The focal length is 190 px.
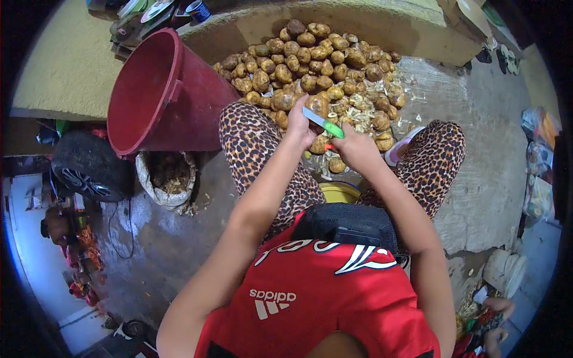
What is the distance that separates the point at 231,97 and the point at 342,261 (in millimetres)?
740

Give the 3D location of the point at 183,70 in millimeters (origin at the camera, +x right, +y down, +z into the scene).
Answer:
(-279, -295, 384)

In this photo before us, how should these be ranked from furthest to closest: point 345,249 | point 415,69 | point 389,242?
point 415,69 > point 389,242 > point 345,249

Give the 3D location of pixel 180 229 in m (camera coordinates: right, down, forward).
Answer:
(-0.629, 0.314, 0.951)

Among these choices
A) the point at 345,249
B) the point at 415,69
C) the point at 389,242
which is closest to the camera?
the point at 345,249

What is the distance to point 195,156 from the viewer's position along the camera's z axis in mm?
900

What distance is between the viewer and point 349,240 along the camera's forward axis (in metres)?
0.258

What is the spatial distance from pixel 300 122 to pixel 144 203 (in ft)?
4.165

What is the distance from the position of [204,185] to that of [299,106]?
76.8 cm

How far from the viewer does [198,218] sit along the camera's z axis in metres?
0.940

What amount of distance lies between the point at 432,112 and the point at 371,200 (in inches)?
25.89

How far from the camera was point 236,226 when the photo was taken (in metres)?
0.320

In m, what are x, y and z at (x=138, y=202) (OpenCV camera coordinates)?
(-1.092, 0.185, 1.038)

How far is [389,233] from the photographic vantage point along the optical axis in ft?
0.965

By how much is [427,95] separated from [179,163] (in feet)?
4.212

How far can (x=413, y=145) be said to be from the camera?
383mm

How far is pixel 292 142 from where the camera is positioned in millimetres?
346

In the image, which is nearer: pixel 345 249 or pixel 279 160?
pixel 345 249

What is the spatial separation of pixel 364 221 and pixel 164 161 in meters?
0.991

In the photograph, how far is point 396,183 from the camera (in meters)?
0.318

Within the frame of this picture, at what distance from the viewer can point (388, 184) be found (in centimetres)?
32.4

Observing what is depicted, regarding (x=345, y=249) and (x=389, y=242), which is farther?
(x=389, y=242)
